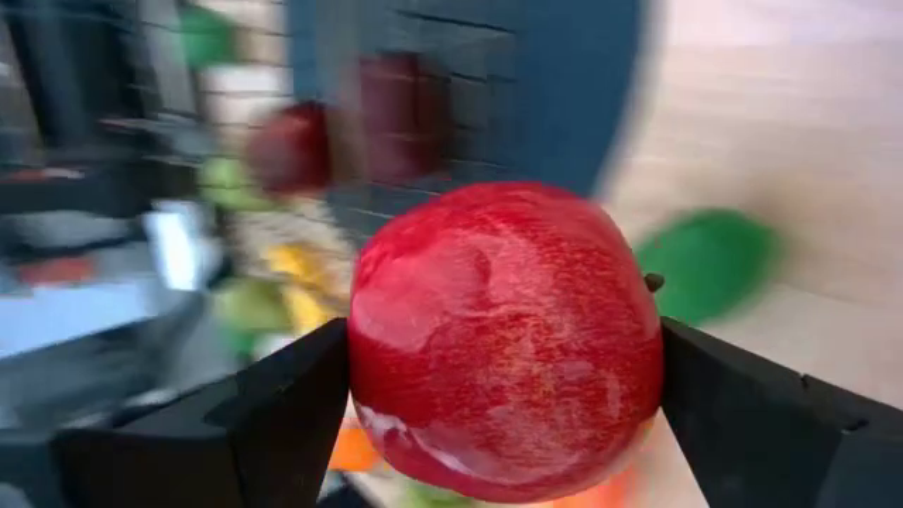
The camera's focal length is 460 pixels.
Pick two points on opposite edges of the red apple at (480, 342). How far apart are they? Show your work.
Physical span ≈ 6.3 cm
Edges: (349, 342), (661, 342)
Span in the image = 661 - 349 = 312 px
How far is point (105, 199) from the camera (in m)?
0.581
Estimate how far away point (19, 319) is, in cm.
408.3
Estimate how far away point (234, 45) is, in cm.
51.3
